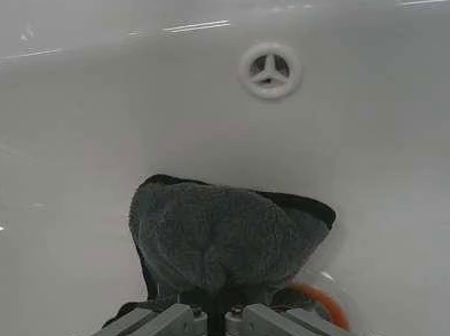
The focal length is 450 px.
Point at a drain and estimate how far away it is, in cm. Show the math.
Position in the image: (270, 72)
Edge pixels: (242, 61), (299, 81)
Size in pixels = √((299 − 242)² + (81 − 61)²) = 60 px
Physical size ≈ 2.8 cm
Distance from the camera = focal length × physical size / size in pixels = 450 × 2.8 / 60 = 21.0 cm
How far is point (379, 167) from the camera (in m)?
0.22
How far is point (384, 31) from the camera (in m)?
0.18
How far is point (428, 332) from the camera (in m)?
0.21
